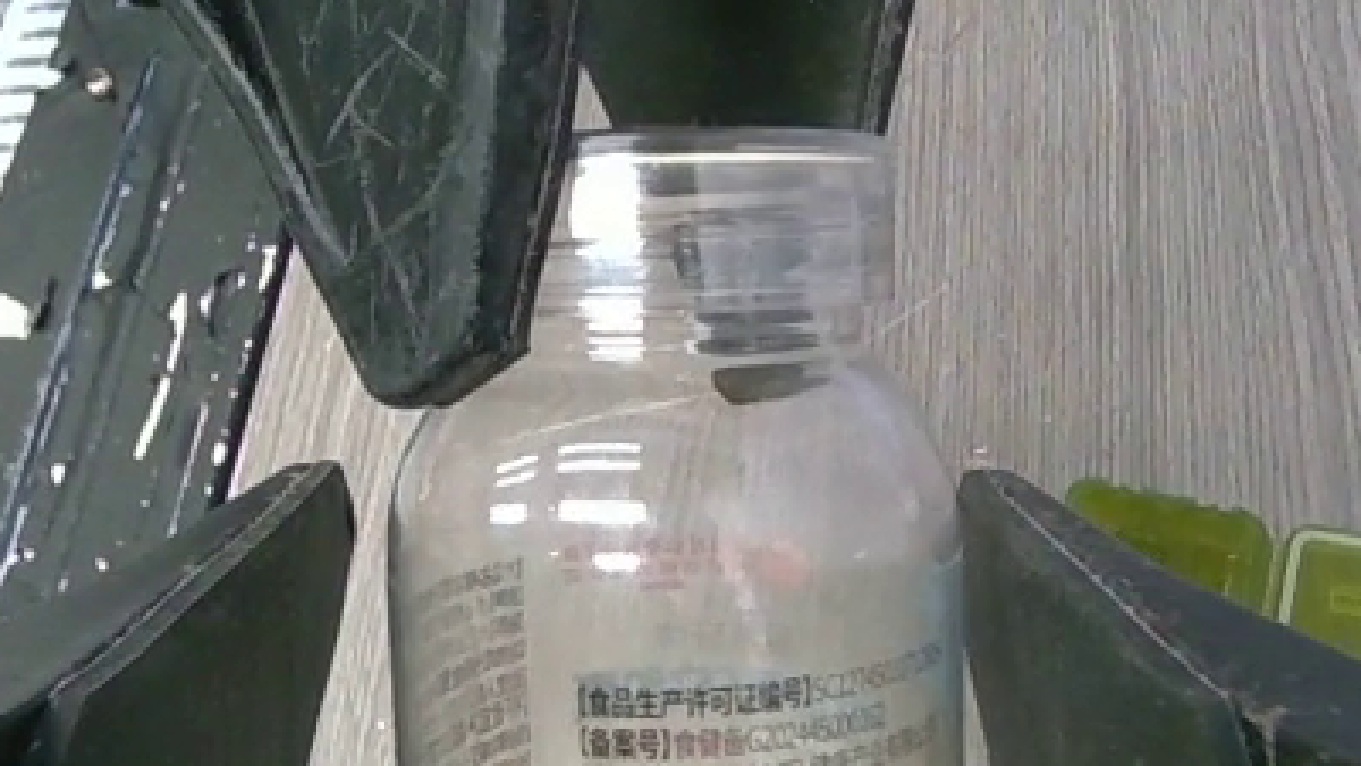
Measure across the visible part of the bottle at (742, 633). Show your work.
Physical span ~ 4.5 cm
Opposite edges: (392, 633), (961, 633)
Span in the image = 961 - 392 = 569 px
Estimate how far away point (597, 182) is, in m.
0.10
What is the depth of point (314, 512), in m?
0.14
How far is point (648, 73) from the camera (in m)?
0.14
